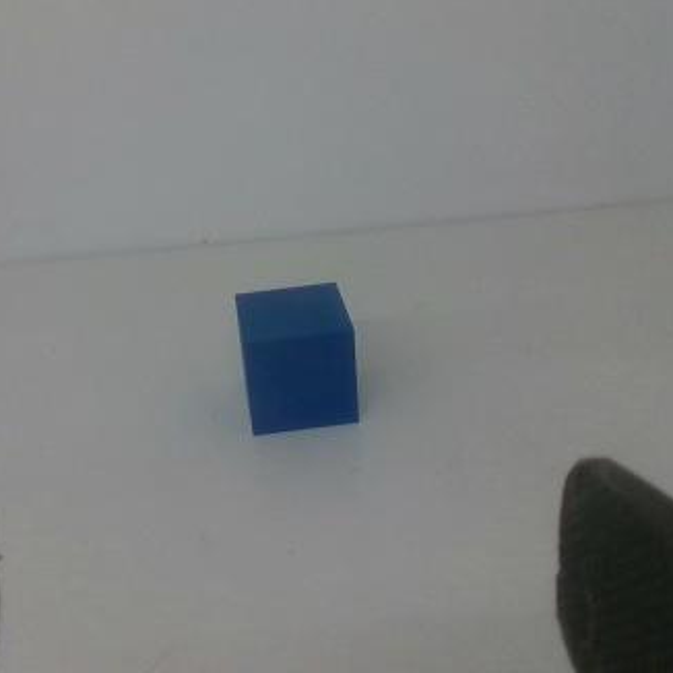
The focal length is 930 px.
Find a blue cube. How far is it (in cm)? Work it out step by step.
Pixel: (298, 358)
Endpoints: (291, 287), (308, 428)
Apparent span = √((308 − 291)² + (428 − 287)²) = 142 px
Real span ≈ 6.8 cm
Depth = focal length × real span ÷ apparent span = 930 × 6.8 ÷ 142 = 44.5 cm
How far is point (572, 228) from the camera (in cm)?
61.5
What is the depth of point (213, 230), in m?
0.639
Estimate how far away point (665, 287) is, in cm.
53.2
